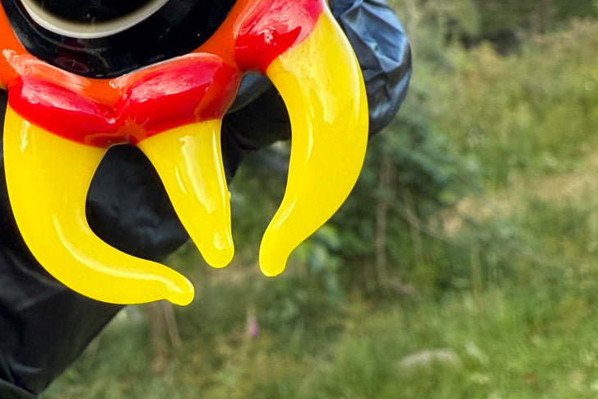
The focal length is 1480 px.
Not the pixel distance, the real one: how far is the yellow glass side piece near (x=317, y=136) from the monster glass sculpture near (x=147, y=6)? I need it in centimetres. Approx. 2.2cm.
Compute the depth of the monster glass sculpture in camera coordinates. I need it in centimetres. Approx. 15.0cm.
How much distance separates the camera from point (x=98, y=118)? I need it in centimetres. Approx. 15.3cm.
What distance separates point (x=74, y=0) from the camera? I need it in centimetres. Approx. 15.0cm.
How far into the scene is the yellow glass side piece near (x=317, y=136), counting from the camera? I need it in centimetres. Approx. 15.3cm.
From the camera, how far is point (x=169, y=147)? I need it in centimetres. Approx. 15.5cm.
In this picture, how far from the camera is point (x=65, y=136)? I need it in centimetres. Approx. 15.5cm.
